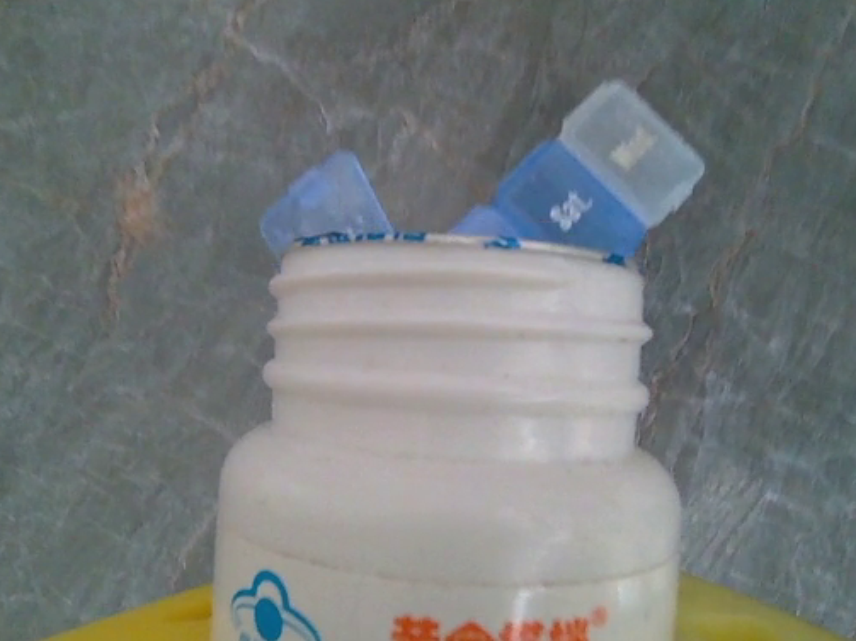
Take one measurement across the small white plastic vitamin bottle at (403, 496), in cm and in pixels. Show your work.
Real span: about 4.3 cm
Edges: (222, 491), (677, 504)
Span in pixels = sqrt((677 - 222)^2 + (504 - 491)^2) = 455 px
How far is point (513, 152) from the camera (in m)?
0.212
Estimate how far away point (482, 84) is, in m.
0.215
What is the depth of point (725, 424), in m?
0.208
